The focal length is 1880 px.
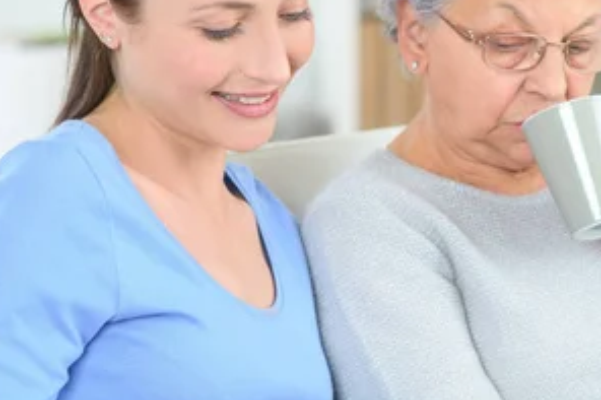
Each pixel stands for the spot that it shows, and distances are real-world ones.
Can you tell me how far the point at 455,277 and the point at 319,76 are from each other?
4653 mm

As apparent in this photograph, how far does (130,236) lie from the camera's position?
153cm

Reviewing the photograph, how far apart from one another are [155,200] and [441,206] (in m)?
0.35

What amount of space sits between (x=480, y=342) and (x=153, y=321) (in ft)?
1.24

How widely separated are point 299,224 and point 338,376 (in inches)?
8.5

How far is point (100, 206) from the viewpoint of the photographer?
59.8 inches

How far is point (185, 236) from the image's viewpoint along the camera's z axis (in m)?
1.59

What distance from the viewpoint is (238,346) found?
61.4 inches

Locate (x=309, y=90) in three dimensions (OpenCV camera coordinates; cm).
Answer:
(3, -38, 649)

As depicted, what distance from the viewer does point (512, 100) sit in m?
1.80

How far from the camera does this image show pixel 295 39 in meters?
1.58

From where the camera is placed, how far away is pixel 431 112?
186 centimetres

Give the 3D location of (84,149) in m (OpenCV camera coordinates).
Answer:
(-0.18, -0.04, 1.54)

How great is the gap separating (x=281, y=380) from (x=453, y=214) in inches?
12.6

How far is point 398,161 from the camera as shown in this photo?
6.13ft

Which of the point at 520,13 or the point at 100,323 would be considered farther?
the point at 520,13

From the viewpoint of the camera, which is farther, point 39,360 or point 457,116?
point 457,116

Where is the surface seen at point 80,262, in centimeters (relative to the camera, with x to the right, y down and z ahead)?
(-17, 5, 148)

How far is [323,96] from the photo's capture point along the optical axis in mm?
6340

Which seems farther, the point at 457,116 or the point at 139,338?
the point at 457,116

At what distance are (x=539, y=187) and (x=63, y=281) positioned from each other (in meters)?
0.61
